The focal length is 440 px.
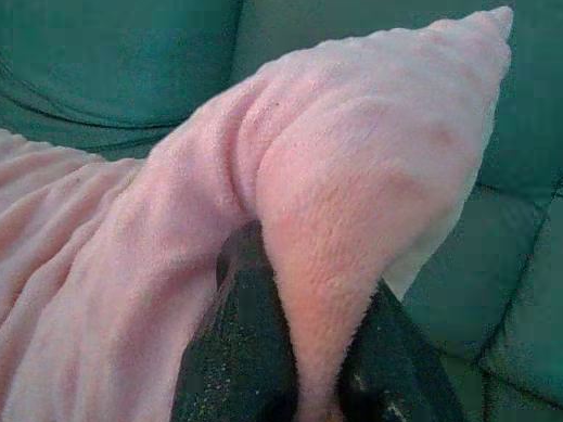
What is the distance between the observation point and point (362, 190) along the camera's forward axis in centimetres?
6.8

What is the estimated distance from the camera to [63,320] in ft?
0.339

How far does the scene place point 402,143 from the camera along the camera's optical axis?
3.13 inches

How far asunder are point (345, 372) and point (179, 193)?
0.058m

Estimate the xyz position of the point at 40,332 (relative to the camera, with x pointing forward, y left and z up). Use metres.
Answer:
(0.106, 0.060, -0.030)

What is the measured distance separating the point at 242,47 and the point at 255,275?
56.8 cm

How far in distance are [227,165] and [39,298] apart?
2.47 inches

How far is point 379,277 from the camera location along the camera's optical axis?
0.068 m

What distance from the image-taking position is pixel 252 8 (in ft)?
1.842

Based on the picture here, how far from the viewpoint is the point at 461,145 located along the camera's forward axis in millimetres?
97

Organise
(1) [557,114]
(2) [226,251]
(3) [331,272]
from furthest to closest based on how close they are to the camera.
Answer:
(1) [557,114]
(2) [226,251]
(3) [331,272]

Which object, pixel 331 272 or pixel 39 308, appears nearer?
pixel 331 272

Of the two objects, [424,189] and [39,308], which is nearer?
[424,189]

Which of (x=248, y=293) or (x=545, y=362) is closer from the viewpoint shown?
(x=248, y=293)

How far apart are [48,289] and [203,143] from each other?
0.059 m

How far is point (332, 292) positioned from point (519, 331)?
56.9 centimetres

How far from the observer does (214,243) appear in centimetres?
10.1

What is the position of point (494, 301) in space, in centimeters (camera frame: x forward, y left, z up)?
(55.6, -26.2, -11.1)

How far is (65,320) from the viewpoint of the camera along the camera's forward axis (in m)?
0.103

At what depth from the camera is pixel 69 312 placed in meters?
0.104

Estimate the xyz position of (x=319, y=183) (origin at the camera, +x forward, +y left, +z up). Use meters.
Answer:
(0.069, -0.006, 0.004)

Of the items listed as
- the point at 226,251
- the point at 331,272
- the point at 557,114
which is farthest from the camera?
the point at 557,114

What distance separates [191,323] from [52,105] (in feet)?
2.248
